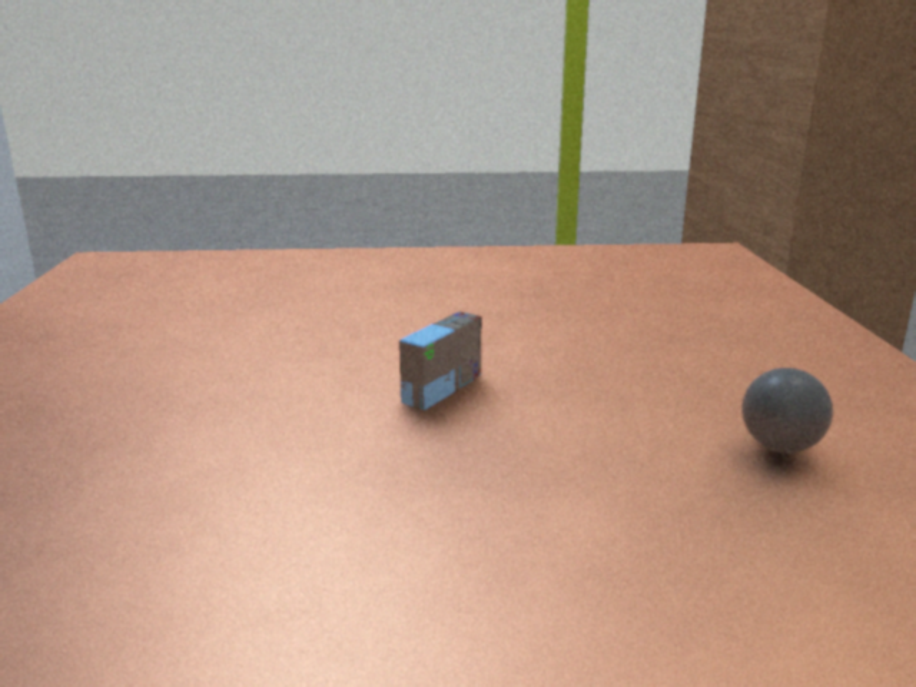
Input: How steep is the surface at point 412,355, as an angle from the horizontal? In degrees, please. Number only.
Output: 90
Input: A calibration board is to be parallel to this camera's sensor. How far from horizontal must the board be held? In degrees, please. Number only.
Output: 68
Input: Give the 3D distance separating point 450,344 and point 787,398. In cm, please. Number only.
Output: 18.0
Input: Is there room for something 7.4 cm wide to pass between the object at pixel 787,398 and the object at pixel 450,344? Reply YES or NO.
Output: YES
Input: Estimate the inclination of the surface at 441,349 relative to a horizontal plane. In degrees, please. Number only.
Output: 90
